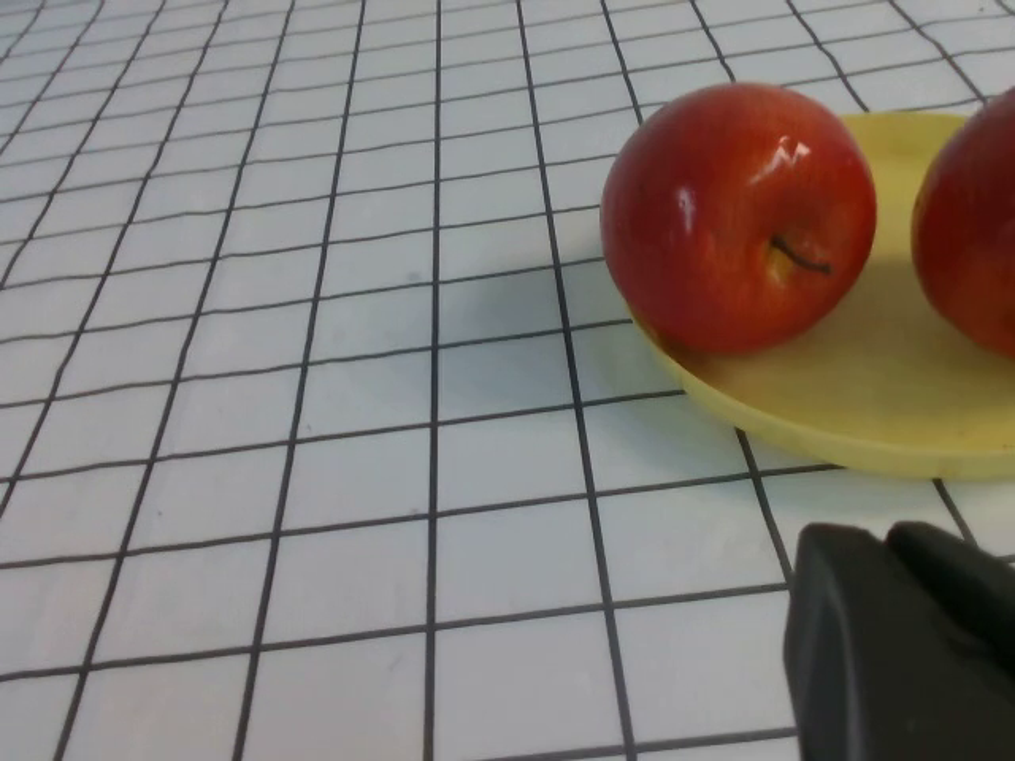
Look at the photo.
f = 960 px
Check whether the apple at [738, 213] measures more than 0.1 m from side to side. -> No.
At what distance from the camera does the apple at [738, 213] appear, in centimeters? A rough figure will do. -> Maybe 27 cm.
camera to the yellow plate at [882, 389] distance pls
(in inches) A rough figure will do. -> 12 in or so.
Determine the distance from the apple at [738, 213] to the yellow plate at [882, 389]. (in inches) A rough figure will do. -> Around 3 in.
